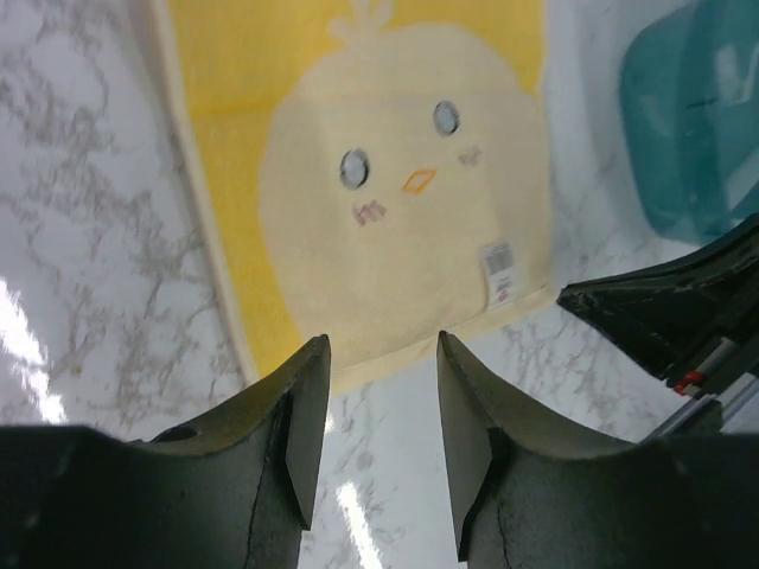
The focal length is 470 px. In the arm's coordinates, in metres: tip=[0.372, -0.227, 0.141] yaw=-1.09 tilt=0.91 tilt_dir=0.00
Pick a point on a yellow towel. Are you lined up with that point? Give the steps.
Yellow towel: pixel (364, 139)
Spot straight below the gripper: (266, 300)
Offset right in the image ≈ 0.061 m
Offset up in the image ≈ 0.092 m
Image right, in the arm's axes = (cos(yaw), sin(yaw)) = (cos(-1.09), sin(-1.09)) = (0.462, -0.887)
Image up, in the arm's axes = (-sin(yaw), cos(yaw)) = (0.887, 0.462)
Move = offset right * image right + offset up * image up = 0.061 * (0.462, -0.887) + 0.092 * (0.887, 0.462) = (0.110, -0.012) m
New position = tip + move = (0.372, -0.227) + (0.110, -0.012) = (0.482, -0.239) m
Distance to move = sqrt(0.110^2 + (-0.012)^2) = 0.111 m
Lined up (within 0.02 m)? 0.111 >= 0.02, so no
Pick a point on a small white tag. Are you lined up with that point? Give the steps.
Small white tag: pixel (496, 255)
Spot straight below the gripper: (266, 300)
Offset right in the image ≈ 0.173 m
Offset up in the image ≈ 0.020 m
Image right, in the arm's axes = (cos(yaw), sin(yaw)) = (cos(-1.09), sin(-1.09)) = (0.462, -0.887)
Image up, in the arm's axes = (-sin(yaw), cos(yaw)) = (0.887, 0.462)
Move = offset right * image right + offset up * image up = 0.173 * (0.462, -0.887) + 0.020 * (0.887, 0.462) = (0.098, -0.144) m
New position = tip + move = (0.372, -0.227) + (0.098, -0.144) = (0.470, -0.371) m
Distance to move = sqrt(0.098^2 + (-0.144)^2) = 0.174 m
Lined up (within 0.02 m)? 0.174 >= 0.02, so no
